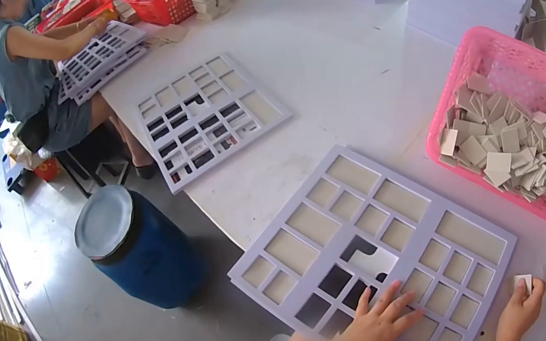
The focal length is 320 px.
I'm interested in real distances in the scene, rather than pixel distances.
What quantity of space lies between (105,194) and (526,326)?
4.114 feet

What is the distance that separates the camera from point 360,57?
887 mm

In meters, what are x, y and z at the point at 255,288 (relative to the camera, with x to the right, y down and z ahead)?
(-0.034, 0.211, 0.539)

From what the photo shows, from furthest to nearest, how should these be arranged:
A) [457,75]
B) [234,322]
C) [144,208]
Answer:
[234,322] > [144,208] > [457,75]

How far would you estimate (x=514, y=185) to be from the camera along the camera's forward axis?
50.8cm

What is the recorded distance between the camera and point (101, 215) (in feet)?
3.293

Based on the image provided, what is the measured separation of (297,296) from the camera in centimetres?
51.5

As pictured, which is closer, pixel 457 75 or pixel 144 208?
pixel 457 75

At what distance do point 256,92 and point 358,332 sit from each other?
67.3cm

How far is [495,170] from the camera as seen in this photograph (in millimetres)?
512

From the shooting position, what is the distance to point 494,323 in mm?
410

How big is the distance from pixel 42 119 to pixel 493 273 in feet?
5.321

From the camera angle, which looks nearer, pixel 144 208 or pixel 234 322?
pixel 144 208

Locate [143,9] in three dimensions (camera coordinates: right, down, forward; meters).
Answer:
(-0.653, -0.772, 1.307)

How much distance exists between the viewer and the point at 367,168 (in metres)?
0.617

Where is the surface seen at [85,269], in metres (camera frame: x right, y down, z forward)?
(-1.244, 0.648, 1.738)

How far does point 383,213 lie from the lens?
1.817 ft

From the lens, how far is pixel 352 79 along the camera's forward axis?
83.2 cm

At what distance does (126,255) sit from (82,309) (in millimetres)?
1089

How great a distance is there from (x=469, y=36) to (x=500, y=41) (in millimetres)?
69

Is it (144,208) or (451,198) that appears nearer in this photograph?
(451,198)

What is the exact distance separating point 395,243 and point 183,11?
1.279m

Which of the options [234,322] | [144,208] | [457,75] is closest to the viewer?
[457,75]
